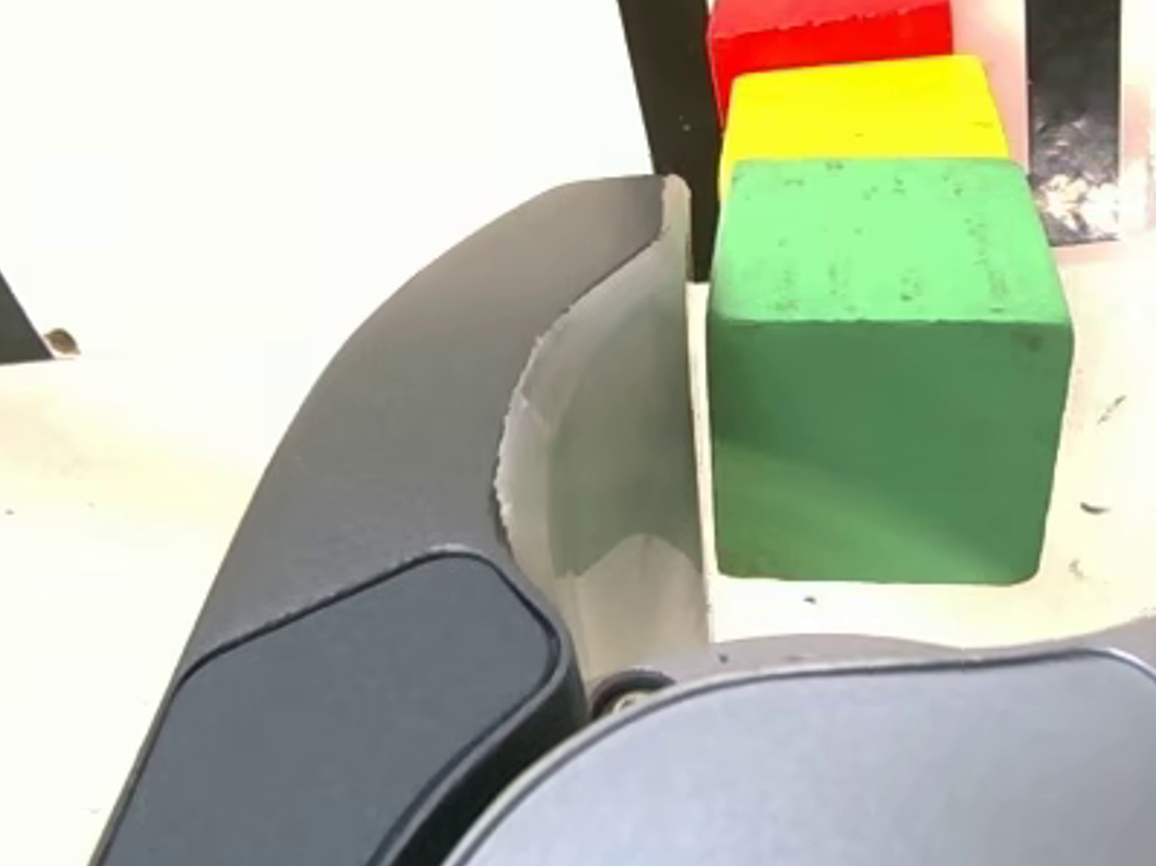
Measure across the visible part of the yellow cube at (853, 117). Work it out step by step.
Physical size ≈ 3.9 cm
Edges: (725, 136), (992, 98)
Apparent size = √((992 - 725)² + (136 - 98)²) = 270 px
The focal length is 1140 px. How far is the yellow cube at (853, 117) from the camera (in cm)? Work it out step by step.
Distance = focal length · physical size / apparent size = 1140 · 3.9 / 270 = 16.5 cm
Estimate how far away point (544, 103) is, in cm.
24.4
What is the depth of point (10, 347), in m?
0.297
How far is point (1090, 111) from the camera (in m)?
0.233
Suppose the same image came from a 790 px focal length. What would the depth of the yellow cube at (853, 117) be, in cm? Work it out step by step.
Distance = focal length · physical size / apparent size = 790 · 3.9 / 270 = 11.4 cm
